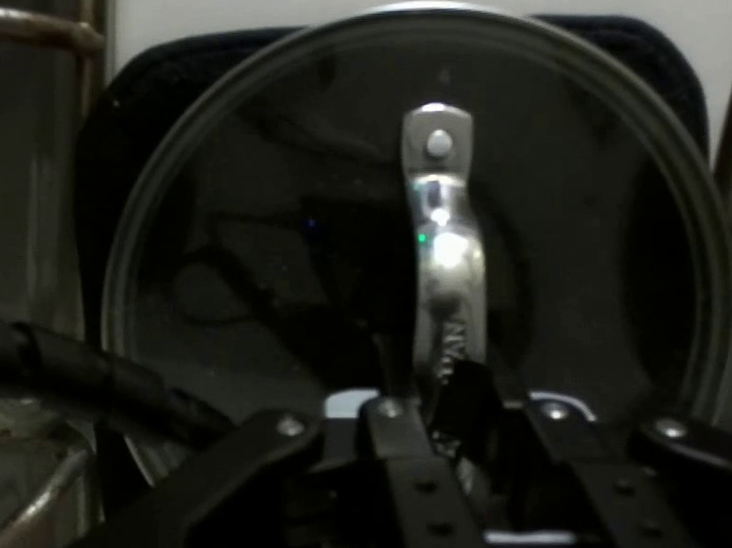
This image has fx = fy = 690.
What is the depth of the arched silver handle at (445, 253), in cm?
17.0
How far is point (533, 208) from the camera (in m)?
0.192
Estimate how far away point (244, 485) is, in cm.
10.7
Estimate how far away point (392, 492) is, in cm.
9.7
